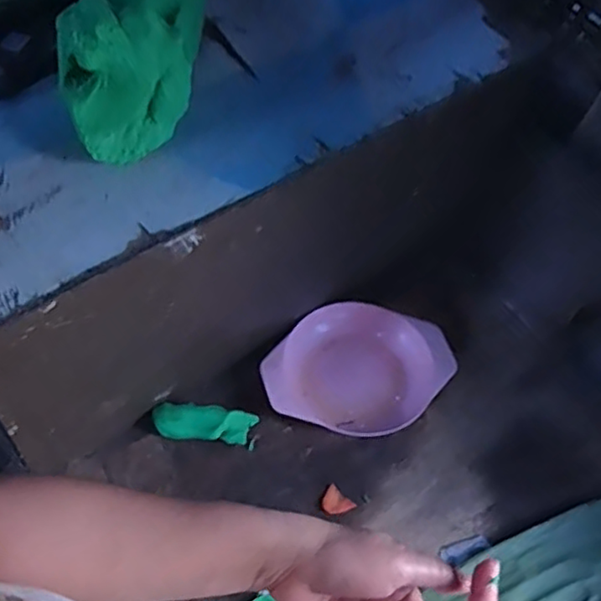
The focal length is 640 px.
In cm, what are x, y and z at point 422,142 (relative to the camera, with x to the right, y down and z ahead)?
(9.1, -11.9, 56.4)

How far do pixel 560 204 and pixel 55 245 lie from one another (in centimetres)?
49.4

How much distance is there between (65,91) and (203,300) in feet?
0.57

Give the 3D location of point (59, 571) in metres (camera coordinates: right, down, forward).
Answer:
(-0.132, 0.148, 0.316)

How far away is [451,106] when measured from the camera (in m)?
0.56

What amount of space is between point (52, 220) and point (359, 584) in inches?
11.97

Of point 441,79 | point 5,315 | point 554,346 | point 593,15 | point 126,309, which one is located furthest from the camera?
point 593,15

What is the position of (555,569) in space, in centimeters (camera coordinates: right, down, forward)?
(22.8, 24.6, 58.1)

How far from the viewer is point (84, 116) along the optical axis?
1.453 feet

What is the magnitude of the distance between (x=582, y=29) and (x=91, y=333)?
618 millimetres

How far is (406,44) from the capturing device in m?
0.58

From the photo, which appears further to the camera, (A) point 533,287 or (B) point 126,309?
(A) point 533,287

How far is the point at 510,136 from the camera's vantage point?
64.4 centimetres

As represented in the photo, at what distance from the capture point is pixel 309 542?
34.0 cm

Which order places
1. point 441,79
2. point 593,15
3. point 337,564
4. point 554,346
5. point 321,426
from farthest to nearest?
point 593,15 → point 554,346 → point 321,426 → point 441,79 → point 337,564

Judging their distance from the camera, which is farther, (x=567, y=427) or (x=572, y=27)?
(x=572, y=27)

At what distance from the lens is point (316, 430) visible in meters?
0.63

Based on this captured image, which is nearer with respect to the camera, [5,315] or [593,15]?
[5,315]

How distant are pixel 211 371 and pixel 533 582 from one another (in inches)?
13.89

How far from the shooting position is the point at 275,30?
1.899 ft

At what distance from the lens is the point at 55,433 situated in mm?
509

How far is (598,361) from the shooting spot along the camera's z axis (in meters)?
0.68

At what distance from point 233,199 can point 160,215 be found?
5.2cm
